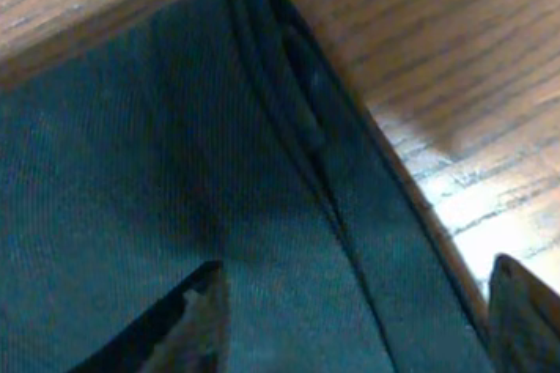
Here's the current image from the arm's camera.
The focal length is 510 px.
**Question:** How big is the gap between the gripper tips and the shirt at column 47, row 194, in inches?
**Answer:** Around 2.8 in.

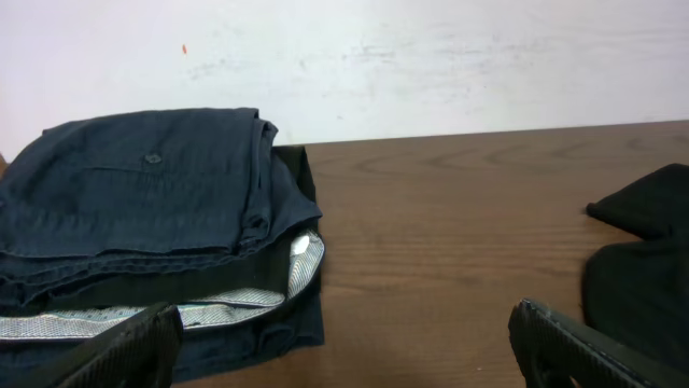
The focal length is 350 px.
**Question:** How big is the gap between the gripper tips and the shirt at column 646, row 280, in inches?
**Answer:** Around 13.5 in.

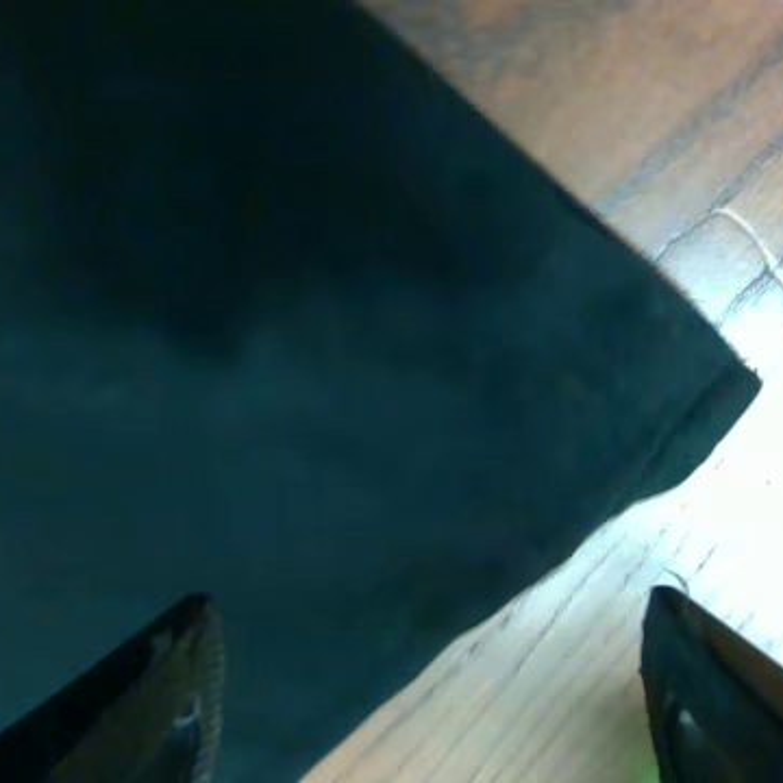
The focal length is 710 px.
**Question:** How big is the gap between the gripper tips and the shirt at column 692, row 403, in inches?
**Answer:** Around 2.9 in.

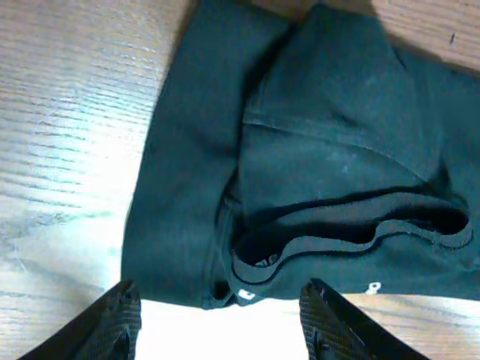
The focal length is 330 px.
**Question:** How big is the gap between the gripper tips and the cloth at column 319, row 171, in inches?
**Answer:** Around 4.7 in.

